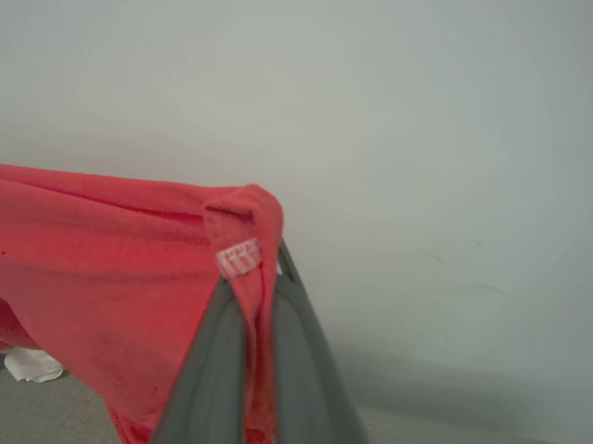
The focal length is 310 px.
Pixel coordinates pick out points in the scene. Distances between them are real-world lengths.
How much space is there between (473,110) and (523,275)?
0.172 m

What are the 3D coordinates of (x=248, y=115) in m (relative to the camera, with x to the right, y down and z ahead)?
(-0.038, -0.083, 0.231)

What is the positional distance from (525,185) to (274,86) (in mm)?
204

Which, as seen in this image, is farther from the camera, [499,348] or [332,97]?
[499,348]

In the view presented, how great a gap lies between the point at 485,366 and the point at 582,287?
151mm

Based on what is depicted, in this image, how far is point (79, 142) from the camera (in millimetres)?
255

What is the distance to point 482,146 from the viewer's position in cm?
23.4

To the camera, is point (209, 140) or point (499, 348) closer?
point (209, 140)

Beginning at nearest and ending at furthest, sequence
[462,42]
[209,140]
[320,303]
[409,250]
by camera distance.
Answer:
[462,42], [209,140], [409,250], [320,303]

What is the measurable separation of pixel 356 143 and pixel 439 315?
21.8 centimetres

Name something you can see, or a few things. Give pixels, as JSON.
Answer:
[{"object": "garment", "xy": [47, 258]}]

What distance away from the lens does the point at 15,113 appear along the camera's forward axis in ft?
0.792

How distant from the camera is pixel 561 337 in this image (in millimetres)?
344

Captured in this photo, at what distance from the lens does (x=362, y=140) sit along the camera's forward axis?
23.7cm

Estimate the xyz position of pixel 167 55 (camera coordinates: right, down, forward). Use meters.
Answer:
(-0.094, -0.122, 0.208)

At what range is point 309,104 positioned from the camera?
22.4cm

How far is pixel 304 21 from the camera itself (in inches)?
7.61

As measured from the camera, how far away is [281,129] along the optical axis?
236 mm
